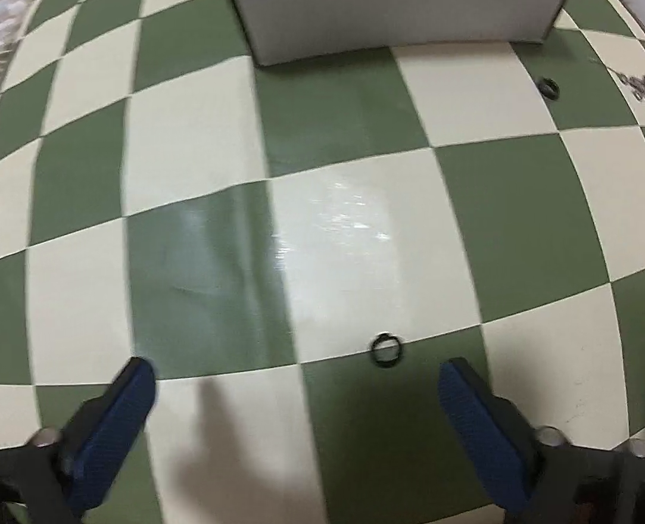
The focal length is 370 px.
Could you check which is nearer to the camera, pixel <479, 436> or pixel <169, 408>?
pixel <479, 436>
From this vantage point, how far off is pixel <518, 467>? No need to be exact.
6 centimeters
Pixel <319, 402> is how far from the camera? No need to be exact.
14 centimeters
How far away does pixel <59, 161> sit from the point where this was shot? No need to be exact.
17 centimeters
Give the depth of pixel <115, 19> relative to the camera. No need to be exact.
20 centimeters
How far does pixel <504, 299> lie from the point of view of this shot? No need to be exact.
14 centimeters
